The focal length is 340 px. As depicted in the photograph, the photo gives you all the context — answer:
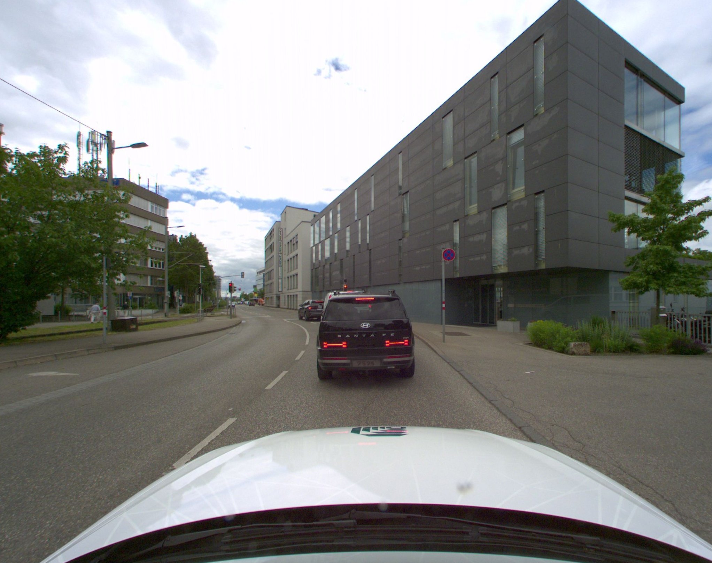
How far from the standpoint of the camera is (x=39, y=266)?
12.0 m

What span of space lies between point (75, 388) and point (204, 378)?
237 centimetres

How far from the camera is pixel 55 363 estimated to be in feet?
29.9

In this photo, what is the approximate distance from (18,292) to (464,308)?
20190mm

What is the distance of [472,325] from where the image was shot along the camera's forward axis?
1936cm

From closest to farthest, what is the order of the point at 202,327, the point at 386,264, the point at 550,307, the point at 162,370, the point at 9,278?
1. the point at 162,370
2. the point at 9,278
3. the point at 550,307
4. the point at 202,327
5. the point at 386,264

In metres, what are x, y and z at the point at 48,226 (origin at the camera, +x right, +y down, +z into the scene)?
(-9.28, -1.61, 10.91)

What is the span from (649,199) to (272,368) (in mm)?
11344

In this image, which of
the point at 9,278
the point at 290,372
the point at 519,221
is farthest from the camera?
the point at 519,221

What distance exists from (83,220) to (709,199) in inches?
795

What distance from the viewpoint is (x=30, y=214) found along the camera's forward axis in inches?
426

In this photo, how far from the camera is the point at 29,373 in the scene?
798 cm

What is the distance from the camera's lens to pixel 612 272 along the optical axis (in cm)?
1434

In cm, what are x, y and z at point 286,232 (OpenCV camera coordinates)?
(-1386, -971, 7034)

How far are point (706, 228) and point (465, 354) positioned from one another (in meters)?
8.57

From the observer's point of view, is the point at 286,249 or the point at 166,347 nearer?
the point at 166,347

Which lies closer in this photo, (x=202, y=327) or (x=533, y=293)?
(x=533, y=293)

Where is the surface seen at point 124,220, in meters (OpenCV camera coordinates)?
(-8.71, -2.25, 13.48)

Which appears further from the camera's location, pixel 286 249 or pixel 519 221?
pixel 286 249

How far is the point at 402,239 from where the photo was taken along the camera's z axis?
25180mm

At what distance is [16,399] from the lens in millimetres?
5993

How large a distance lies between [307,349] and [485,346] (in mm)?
5502

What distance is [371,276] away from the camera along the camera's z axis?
3019 centimetres
